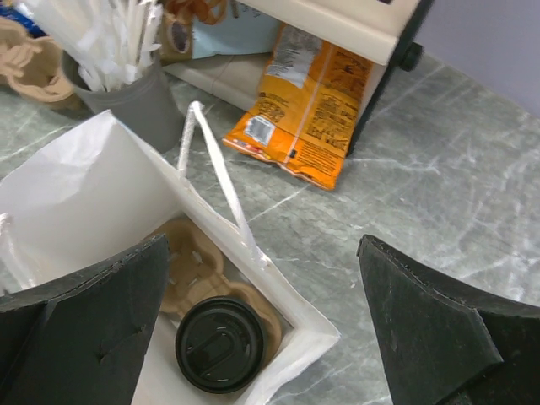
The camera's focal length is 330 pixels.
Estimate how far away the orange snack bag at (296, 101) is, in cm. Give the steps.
Real span ≈ 15.0 cm
Edges: (260, 86), (354, 127)
Span in the image = √((354 - 260)² + (127 - 86)²) = 103 px
Depth = focal length · real span / span in the image = 330 · 15.0 / 103 = 48.1 cm
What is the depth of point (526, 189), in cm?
51.8
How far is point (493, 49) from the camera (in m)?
0.524
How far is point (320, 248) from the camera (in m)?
0.476
